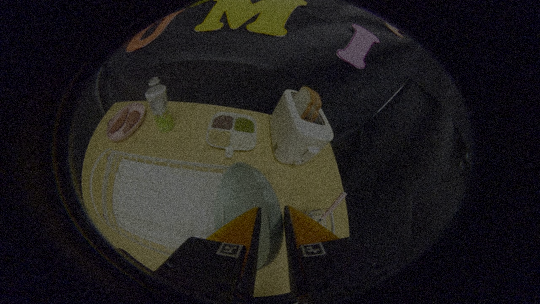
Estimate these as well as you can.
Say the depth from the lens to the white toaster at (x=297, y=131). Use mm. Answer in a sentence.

The white toaster at (x=297, y=131) has a depth from the camera of 318 millimetres.

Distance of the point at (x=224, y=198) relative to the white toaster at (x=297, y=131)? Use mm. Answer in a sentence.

The segment joining the white toaster at (x=297, y=131) and the point at (x=224, y=198) has a length of 241 millimetres.

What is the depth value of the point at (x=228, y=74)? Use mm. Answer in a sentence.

Along the camera's viewing axis, the point at (x=228, y=74) is 407 millimetres out.

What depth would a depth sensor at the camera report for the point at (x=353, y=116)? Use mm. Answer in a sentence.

From the lens, the point at (x=353, y=116) is about 660 millimetres away.

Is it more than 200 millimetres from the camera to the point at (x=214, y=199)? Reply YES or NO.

YES

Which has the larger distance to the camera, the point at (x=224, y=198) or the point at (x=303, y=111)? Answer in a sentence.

Depth comparison of the point at (x=224, y=198) and the point at (x=303, y=111): the farther is the point at (x=303, y=111).

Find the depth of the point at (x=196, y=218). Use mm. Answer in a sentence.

The point at (x=196, y=218) has a depth from the camera of 255 millimetres.

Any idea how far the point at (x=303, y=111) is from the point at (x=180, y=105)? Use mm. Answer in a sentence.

The point at (x=303, y=111) and the point at (x=180, y=105) sit about 493 millimetres from each other.

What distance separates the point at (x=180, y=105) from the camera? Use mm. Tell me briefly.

The point at (x=180, y=105) is at a depth of 431 millimetres.

